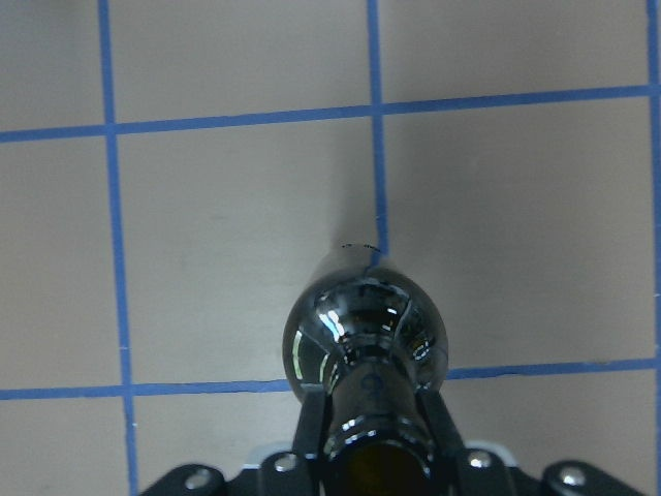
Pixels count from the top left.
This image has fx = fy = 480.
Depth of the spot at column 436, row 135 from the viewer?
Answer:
42.2 centimetres
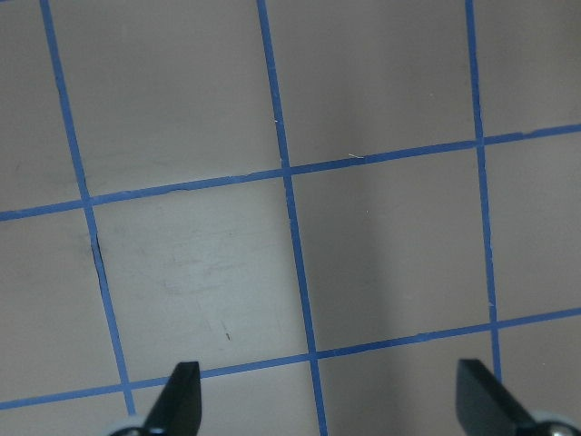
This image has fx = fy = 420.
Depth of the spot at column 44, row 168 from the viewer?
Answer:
49.1 centimetres
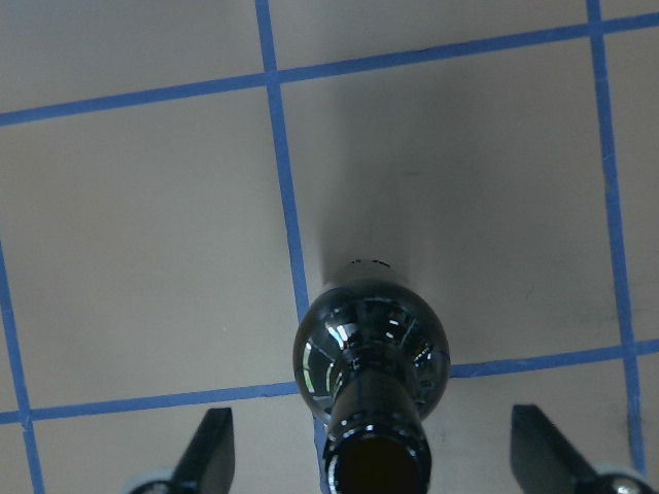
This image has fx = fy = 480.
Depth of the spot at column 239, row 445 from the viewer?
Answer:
37.9 centimetres
